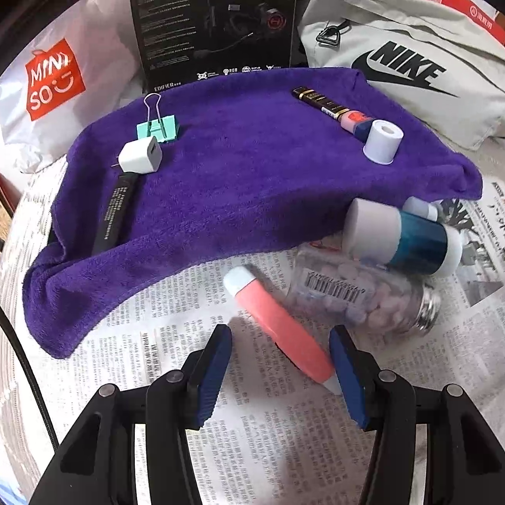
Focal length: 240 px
### What's farther from the viewpoint: the binder clip or the black stick?
A) the black stick
B) the binder clip
B

### Let me know the depth of the newspaper.
A) 29.5 centimetres
B) 8.6 centimetres
C) 13.0 centimetres
D) 19.6 centimetres
C

### Would you say the pink tube at (281, 319) or the white charger is farther from the camera?
A) the pink tube
B) the white charger
B

### The dark tube at (323, 103) vs the purple towel, which is nearer the lens?
A) the purple towel
B) the dark tube
A

